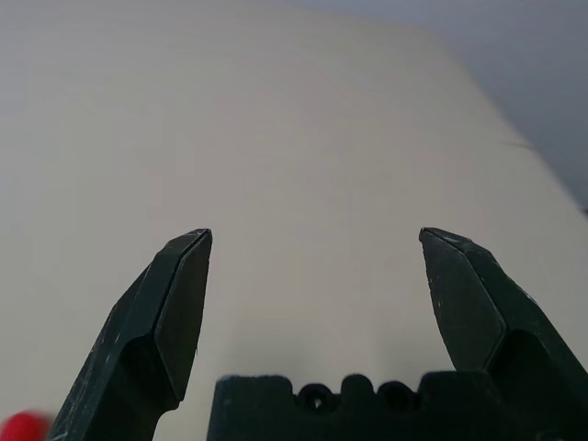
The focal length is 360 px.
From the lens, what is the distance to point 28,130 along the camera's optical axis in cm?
32.8

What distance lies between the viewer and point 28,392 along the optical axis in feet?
0.531

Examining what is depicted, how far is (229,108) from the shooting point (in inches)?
16.22

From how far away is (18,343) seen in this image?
0.585 feet

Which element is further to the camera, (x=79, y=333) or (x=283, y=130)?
(x=283, y=130)

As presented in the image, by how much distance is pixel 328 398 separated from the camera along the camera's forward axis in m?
0.060

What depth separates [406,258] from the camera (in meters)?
0.257

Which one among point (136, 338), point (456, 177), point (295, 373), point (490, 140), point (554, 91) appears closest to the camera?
point (136, 338)

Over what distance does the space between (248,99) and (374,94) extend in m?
0.183

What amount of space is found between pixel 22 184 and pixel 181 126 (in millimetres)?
150

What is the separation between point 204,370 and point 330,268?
0.335 ft

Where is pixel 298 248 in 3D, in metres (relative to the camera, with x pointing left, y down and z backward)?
(-0.007, 0.020, -0.251)

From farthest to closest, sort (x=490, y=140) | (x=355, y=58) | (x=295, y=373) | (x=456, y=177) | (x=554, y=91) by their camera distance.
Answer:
(x=554, y=91) > (x=355, y=58) > (x=490, y=140) > (x=456, y=177) > (x=295, y=373)

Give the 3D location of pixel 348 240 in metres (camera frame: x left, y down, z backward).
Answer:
(-0.044, 0.015, -0.264)

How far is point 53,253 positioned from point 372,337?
0.655 ft

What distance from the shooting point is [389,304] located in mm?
222

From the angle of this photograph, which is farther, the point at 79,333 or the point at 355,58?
the point at 355,58

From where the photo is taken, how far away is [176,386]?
86mm

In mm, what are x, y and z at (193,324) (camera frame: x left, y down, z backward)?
(26, 29, -101)

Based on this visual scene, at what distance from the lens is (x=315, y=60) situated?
0.596m

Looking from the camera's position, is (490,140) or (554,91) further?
(554,91)

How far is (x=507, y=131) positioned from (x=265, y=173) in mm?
342

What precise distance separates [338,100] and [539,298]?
0.326m
